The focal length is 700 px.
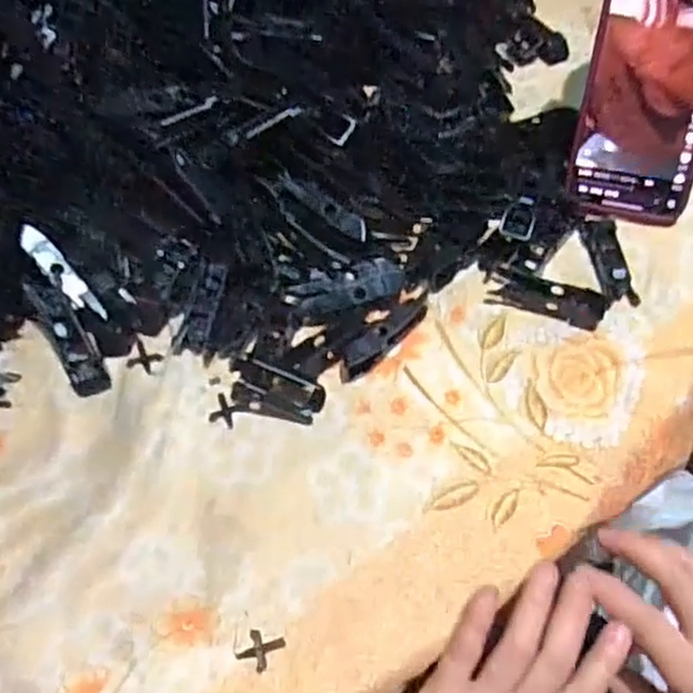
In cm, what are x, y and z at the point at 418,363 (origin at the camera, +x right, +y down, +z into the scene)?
(4.2, 1.0, 39.7)

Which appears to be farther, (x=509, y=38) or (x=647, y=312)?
(x=509, y=38)

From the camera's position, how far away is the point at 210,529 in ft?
1.153

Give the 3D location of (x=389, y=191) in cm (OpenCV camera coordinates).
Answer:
(2.8, -9.5, 44.1)

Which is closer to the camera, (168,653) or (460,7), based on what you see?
(168,653)

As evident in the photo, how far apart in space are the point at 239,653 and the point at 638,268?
31.2 cm

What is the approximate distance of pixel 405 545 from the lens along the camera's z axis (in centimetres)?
33.4

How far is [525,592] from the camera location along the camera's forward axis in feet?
1.037

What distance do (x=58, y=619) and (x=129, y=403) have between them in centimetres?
11.8

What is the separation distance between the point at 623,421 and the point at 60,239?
32.9 centimetres

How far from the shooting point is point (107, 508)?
1.157 ft

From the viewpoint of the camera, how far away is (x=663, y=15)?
39.3 cm

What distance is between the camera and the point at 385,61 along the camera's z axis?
0.506 metres

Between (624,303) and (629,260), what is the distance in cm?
3.2

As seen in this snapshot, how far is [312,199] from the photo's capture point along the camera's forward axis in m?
0.423

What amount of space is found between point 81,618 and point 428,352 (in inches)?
8.71

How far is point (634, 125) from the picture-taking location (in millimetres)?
417

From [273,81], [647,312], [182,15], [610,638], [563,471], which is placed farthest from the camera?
[182,15]

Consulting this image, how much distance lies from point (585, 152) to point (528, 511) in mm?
231

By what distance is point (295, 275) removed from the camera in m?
0.415

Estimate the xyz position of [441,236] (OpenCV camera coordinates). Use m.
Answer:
(0.059, -0.067, 0.431)

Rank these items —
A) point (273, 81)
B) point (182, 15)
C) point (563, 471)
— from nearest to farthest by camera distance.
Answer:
point (563, 471), point (273, 81), point (182, 15)

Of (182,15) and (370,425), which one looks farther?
(182,15)
